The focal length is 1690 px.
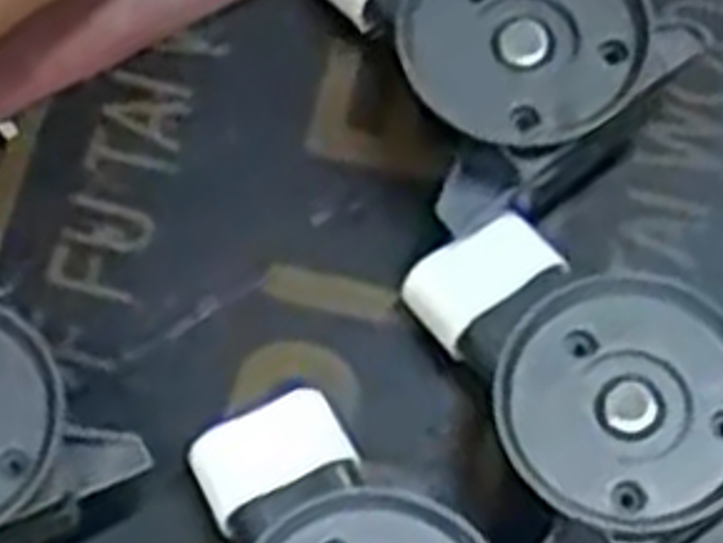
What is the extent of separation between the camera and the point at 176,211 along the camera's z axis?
312mm

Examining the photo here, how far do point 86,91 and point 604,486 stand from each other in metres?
0.124

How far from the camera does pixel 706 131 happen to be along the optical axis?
31.9 centimetres

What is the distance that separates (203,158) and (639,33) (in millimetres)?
82

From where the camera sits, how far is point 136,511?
0.946 ft

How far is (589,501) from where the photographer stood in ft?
0.865

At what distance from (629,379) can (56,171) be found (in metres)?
0.113

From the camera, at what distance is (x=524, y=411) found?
26.8 centimetres

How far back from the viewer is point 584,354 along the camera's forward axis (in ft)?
0.899

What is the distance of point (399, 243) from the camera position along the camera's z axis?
30.7cm

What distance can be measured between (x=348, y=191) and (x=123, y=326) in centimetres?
4.8

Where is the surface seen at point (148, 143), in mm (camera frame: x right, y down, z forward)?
(-40, -24, 317)

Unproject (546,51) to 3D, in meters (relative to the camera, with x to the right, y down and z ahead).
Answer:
(0.032, -0.038, 0.295)

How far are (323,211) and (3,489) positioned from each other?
0.271 ft

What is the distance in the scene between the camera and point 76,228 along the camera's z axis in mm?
309

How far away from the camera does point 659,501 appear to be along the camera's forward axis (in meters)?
0.264

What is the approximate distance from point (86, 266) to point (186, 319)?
0.021m

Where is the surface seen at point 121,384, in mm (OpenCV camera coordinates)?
(-43, 20, 301)
